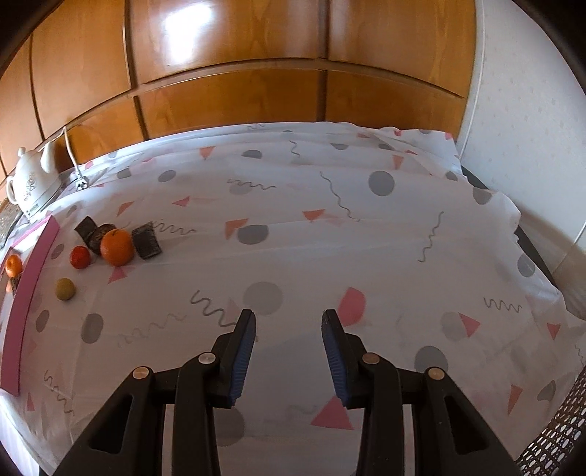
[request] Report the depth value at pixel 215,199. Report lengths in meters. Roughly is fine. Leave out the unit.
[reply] 0.26
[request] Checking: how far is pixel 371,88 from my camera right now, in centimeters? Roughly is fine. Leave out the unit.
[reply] 35
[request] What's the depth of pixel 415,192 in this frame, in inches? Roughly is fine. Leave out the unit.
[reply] 9
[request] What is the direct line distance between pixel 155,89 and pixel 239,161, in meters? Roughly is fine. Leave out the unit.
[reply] 0.28
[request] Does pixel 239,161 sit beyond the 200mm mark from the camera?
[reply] Yes.
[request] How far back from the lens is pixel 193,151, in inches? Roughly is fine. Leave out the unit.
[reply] 12
